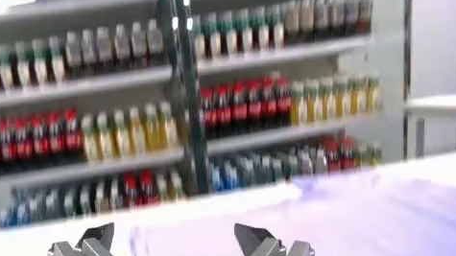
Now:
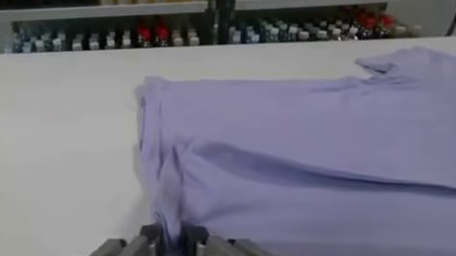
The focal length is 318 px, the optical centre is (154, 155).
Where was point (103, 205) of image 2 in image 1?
out of view
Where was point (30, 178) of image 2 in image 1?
out of view
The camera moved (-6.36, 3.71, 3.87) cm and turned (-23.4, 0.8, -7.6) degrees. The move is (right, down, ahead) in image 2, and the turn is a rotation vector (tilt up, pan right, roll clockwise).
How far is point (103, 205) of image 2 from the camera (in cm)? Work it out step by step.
Match in image 1: out of view, so can't triangulate
Depth by eye ~ 26.7 cm
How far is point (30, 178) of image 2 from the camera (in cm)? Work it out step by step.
Match in image 1: out of view, so can't triangulate
Depth by eye ~ 29.8 cm
